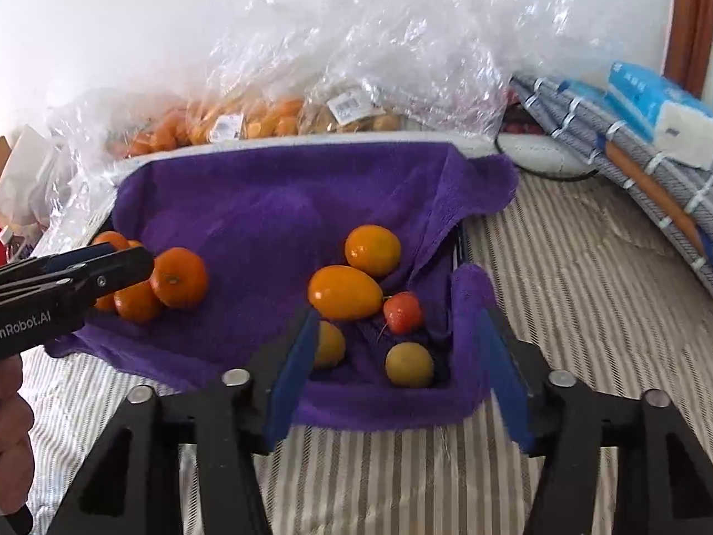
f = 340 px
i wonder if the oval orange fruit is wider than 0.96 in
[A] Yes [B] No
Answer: [A] Yes
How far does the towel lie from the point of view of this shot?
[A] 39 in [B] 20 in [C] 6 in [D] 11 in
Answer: [D] 11 in
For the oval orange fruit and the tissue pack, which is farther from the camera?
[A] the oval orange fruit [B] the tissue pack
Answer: [B] the tissue pack
